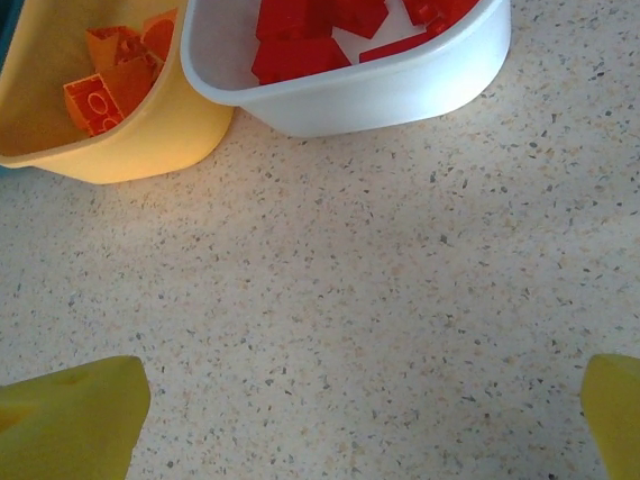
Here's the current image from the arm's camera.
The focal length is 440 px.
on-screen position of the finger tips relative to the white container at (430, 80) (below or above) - Below
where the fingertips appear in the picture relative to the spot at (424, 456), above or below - Above
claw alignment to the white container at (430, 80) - Right 1.1 in and up 1.7 in
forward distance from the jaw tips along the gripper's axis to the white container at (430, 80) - 4.6 in
